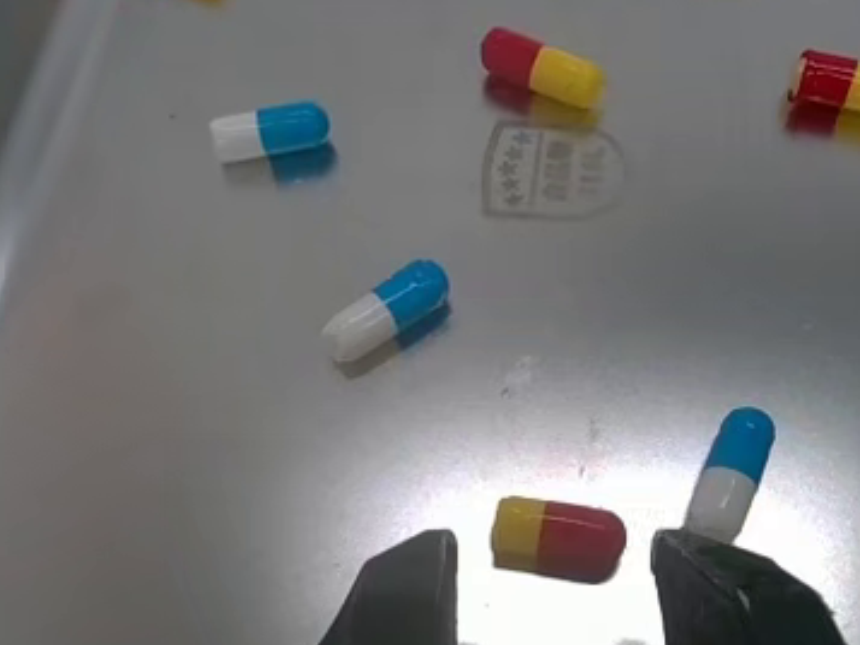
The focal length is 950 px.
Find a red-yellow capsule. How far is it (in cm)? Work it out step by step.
Location: (557, 537)
Edge pixels: (492, 529), (622, 551)
Size in the image = √((622 - 492)² + (551 - 529)²) = 132 px
Actual size ≈ 1.6 cm
Depth = focal length × actual size / size in the image = 950 × 1.6 / 132 = 11.5 cm
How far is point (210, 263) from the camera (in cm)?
14.3
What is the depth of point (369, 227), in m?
0.146
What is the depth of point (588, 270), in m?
0.139
